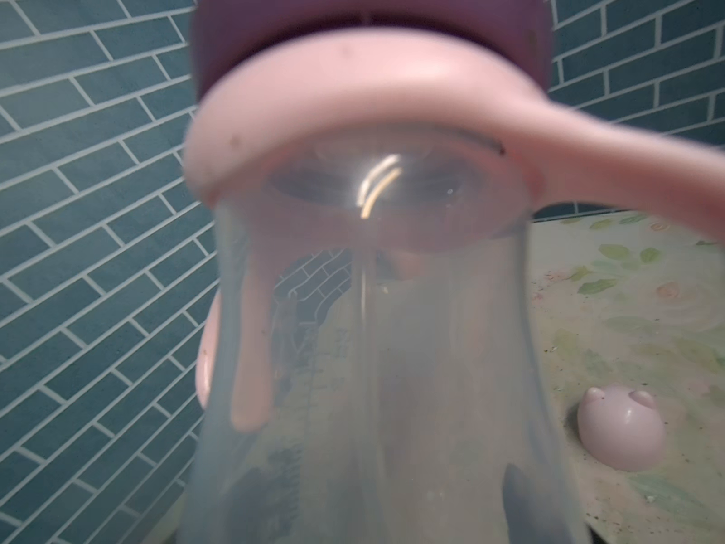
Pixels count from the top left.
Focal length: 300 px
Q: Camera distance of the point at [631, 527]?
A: 22.4 cm
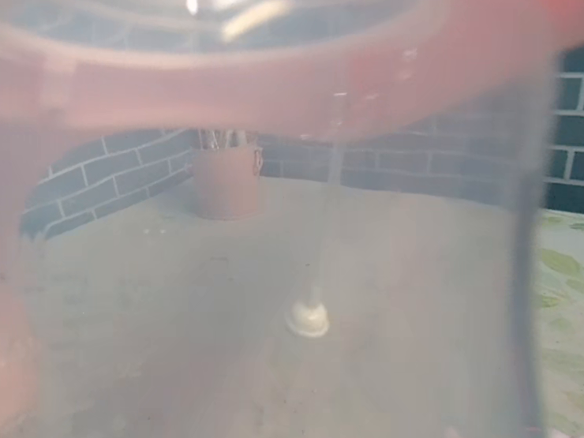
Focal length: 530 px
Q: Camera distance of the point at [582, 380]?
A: 43.6 cm
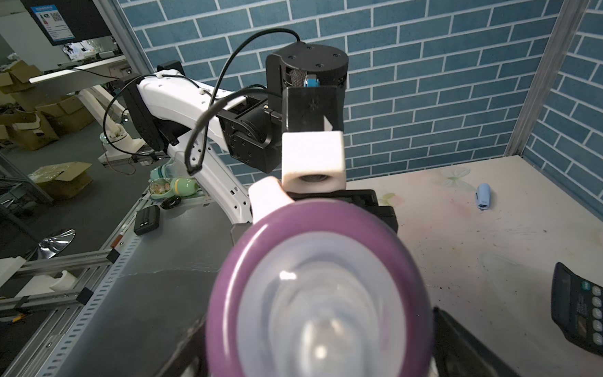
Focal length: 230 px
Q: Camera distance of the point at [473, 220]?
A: 53.7 cm
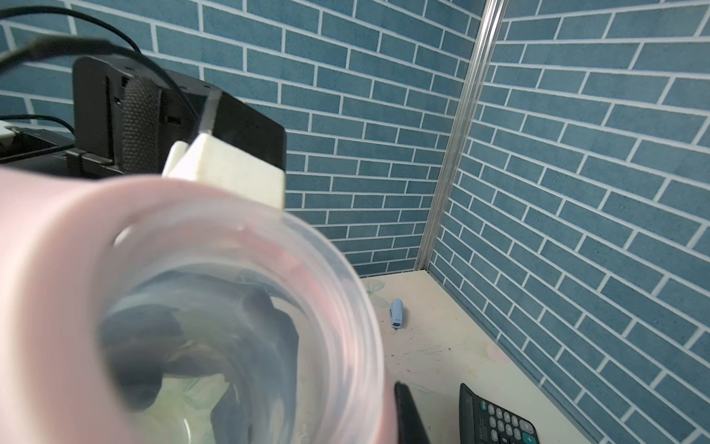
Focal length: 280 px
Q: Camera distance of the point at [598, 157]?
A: 48.0 cm
